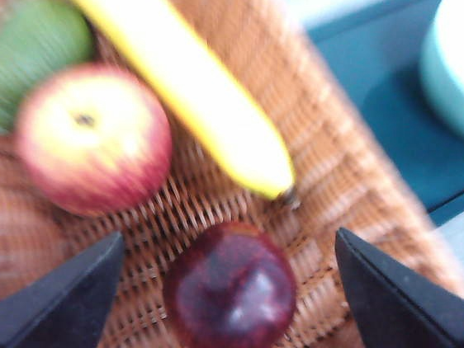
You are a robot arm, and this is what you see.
Q: The green fruit sideways from the fingers: how far?
A: 9.9 cm left
Q: Where does the red apple at [93, 135] sit laterally compared with the fingertips?
A: 6.1 cm left
Q: If the end effector travels 21 cm straight along where it's pointed, does it stop short of the green fruit?
A: no
